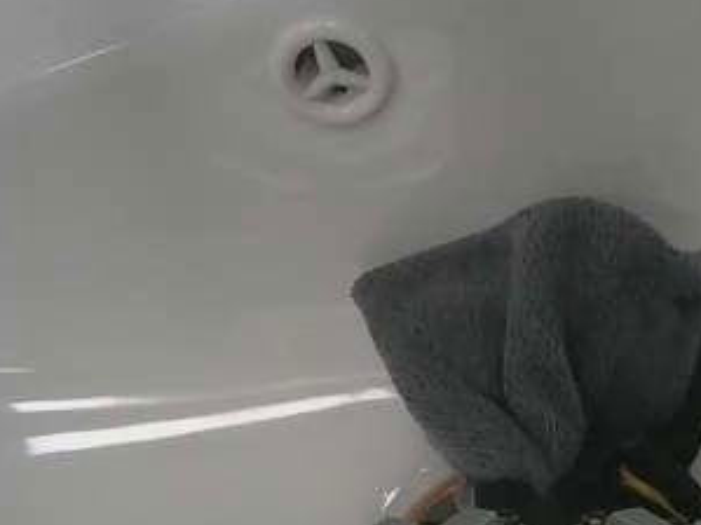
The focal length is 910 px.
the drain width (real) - 1.1 in
